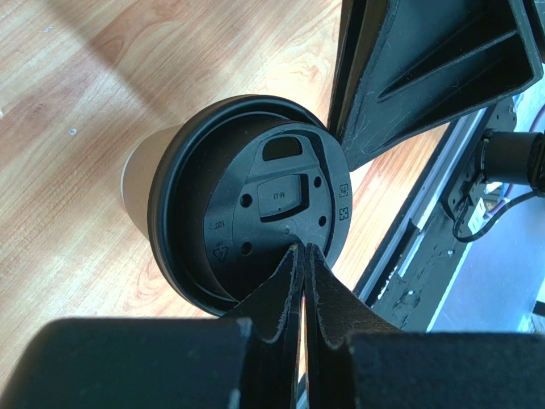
1. what depth is the spot at x=523, y=310 at
A) 31.5 centimetres B) 66.7 centimetres C) 141.3 centimetres
B
2. what depth is the spot at x=16, y=161 at
A) 4.2 centimetres B) 17.3 centimetres C) 35.1 centimetres D) 8.6 centimetres
B
3. what depth is the spot at x=428, y=185 at
A) 39.3 centimetres B) 8.4 centimetres C) 14.1 centimetres D) 23.5 centimetres
A
4. what depth is the spot at x=434, y=133 at
A) 23.1 centimetres B) 13.9 centimetres C) 38.3 centimetres
C
5. what depth is the spot at x=288, y=85 at
A) 25.7 centimetres B) 6.0 centimetres C) 12.5 centimetres
A
